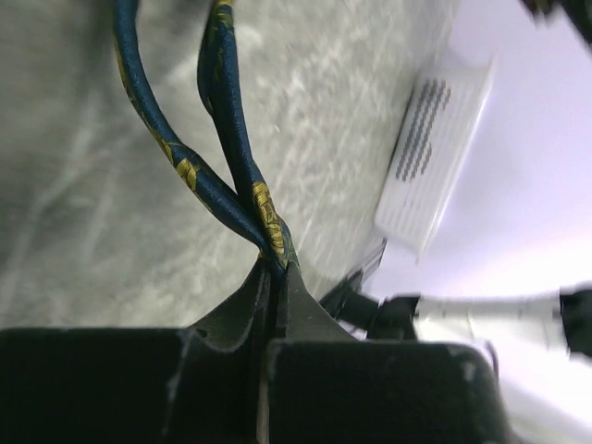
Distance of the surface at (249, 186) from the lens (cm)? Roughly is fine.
13 centimeters
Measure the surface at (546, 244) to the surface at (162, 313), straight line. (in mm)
795 millimeters
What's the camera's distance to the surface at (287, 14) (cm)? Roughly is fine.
24 centimeters
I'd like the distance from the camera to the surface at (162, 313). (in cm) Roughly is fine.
24 centimeters
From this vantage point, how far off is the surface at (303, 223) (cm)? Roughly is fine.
39 centimeters
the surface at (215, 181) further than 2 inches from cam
Yes
